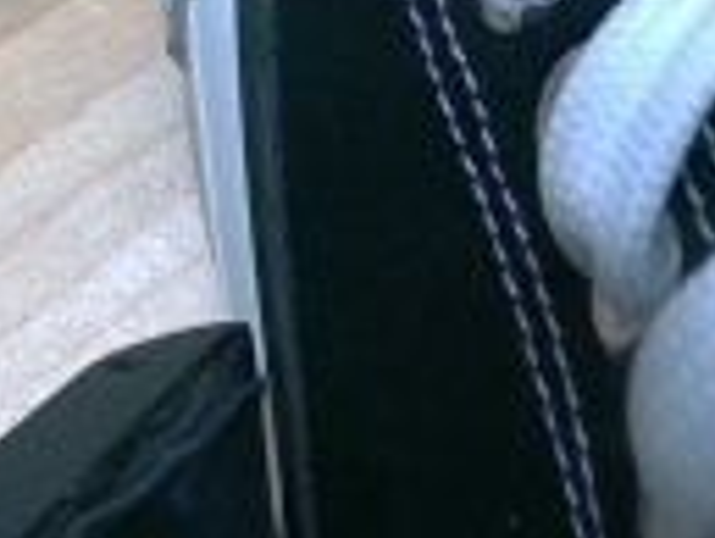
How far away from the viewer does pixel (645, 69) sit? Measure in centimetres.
7.3
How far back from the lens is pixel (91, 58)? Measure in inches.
5.9
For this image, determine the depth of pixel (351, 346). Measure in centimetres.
9.8
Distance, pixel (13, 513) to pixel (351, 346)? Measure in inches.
1.2
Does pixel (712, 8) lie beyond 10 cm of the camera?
No
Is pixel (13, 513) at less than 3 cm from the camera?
No
